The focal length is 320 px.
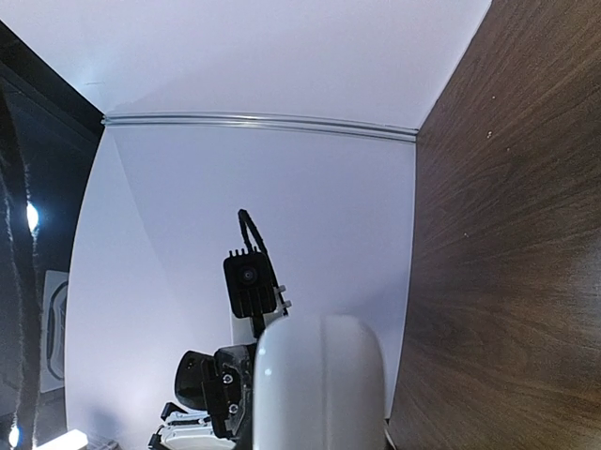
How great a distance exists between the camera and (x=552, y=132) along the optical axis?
21.7 centimetres

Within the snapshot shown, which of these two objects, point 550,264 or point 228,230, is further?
point 228,230

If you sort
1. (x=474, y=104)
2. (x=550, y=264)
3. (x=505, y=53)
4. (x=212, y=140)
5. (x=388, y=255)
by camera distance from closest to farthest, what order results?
(x=550, y=264)
(x=505, y=53)
(x=474, y=104)
(x=388, y=255)
(x=212, y=140)

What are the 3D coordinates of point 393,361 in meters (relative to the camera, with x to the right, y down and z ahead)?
(0.204, 0.318, 0.668)

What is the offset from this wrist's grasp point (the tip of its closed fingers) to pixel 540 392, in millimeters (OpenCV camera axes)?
(193, 86, 95)

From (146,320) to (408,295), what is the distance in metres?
0.660

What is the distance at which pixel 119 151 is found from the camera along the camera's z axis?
83.7 cm

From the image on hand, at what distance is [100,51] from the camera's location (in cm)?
53.4

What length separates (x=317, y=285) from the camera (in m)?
0.726

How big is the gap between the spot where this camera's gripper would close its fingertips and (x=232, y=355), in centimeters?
10.7

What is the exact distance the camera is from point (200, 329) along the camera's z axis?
0.725m

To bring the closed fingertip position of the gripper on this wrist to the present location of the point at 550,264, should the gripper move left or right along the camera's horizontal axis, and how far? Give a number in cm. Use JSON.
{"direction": "right", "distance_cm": 20.6}

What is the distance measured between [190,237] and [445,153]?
0.617 metres

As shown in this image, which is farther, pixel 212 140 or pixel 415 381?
pixel 212 140

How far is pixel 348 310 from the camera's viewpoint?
709 millimetres

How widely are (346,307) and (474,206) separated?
413mm

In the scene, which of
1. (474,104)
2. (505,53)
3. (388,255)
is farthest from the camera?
(388,255)

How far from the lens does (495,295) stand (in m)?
0.303

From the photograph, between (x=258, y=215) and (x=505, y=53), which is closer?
(x=505, y=53)

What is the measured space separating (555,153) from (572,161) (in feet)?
0.087

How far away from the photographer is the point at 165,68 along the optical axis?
24.35 inches

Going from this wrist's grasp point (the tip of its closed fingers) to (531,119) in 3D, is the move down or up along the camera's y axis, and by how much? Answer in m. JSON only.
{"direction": "up", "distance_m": 0.158}

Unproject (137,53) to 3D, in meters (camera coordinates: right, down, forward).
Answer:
(-0.364, -0.368, 0.560)

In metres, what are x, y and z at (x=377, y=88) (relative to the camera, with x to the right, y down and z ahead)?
(0.156, -0.288, 0.630)

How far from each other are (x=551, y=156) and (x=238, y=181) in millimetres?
693

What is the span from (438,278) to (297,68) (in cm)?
48.6

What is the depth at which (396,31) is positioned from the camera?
17.88 inches
